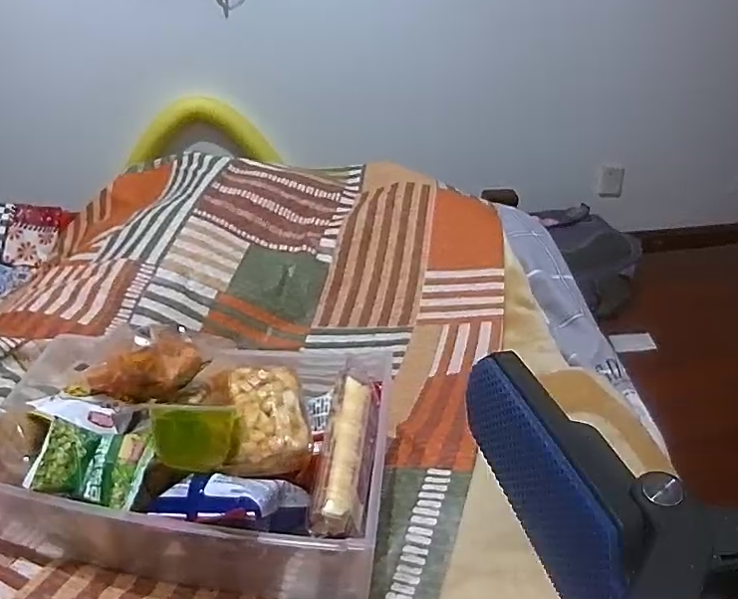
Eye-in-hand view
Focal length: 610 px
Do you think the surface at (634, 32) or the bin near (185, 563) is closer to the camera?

bin near (185, 563)

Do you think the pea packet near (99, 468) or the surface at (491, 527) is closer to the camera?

pea packet near (99, 468)

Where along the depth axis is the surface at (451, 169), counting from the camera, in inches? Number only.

70.2

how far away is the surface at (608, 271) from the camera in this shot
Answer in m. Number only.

1.582

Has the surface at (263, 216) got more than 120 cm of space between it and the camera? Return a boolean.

False

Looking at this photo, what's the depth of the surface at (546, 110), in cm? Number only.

171.9

